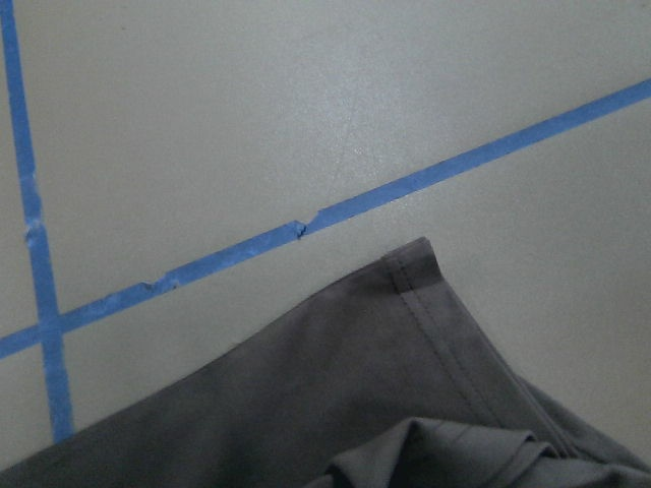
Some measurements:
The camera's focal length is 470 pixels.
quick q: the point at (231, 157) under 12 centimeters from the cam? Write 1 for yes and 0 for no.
0
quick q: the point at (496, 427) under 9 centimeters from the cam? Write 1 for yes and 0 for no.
0
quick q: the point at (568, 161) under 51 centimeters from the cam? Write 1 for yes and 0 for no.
1
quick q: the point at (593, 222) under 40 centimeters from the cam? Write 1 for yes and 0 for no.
1
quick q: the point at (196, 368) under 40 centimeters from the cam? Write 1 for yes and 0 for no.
1
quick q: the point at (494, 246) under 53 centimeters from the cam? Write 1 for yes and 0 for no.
1
